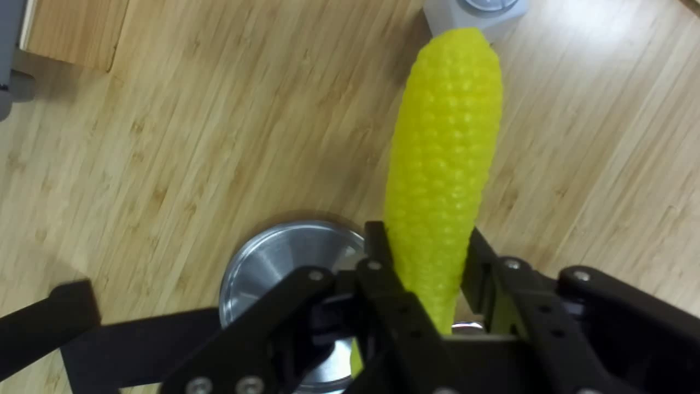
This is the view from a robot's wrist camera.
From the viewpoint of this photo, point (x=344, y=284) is 12.4 centimeters away.
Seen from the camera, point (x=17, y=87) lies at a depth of 21.5 centimeters.
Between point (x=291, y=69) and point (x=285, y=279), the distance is 17.1 centimeters.
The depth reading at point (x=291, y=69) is 25.2 centimeters.
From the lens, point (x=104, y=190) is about 27.9 centimeters away.
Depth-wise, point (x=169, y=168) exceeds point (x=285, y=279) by 15.4 centimeters.
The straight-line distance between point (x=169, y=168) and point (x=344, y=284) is 19.6 centimeters.
